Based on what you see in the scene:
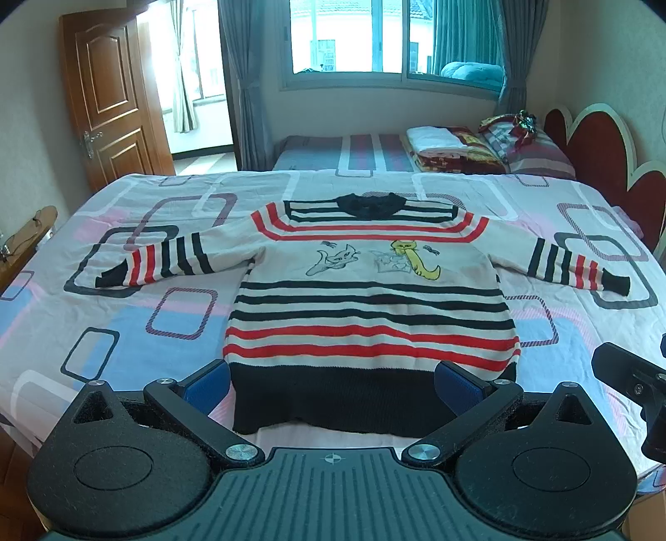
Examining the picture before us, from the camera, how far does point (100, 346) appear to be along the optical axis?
0.398m

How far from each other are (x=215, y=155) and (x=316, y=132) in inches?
73.09

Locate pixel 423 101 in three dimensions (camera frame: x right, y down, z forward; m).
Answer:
(0.621, -1.370, 1.863)

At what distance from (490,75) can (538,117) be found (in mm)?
535

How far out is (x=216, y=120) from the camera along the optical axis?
10.144 feet

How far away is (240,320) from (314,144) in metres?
1.795

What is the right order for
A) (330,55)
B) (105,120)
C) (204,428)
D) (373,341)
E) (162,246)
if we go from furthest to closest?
(330,55) → (105,120) → (162,246) → (373,341) → (204,428)

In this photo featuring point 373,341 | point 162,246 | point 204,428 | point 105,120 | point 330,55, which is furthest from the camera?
point 330,55

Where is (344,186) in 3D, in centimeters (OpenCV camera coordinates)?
(1.9, -27.1, 76.8)

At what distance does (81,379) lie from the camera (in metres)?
0.346

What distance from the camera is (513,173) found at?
1.452 metres

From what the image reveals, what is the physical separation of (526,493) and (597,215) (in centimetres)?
99.4

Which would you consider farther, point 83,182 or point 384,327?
point 83,182

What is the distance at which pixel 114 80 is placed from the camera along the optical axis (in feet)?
4.347

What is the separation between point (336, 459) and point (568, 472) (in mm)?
53

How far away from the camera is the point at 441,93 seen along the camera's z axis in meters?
1.813

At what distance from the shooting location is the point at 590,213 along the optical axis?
26.20 inches

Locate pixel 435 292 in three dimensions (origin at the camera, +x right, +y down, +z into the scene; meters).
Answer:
(0.155, 0.001, 0.478)

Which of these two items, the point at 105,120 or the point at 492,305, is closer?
the point at 492,305

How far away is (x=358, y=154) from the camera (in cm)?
176.9

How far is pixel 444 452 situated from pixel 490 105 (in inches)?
100.06

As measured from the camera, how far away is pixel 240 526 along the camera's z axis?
0.040 meters

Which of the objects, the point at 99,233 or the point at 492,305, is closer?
the point at 492,305
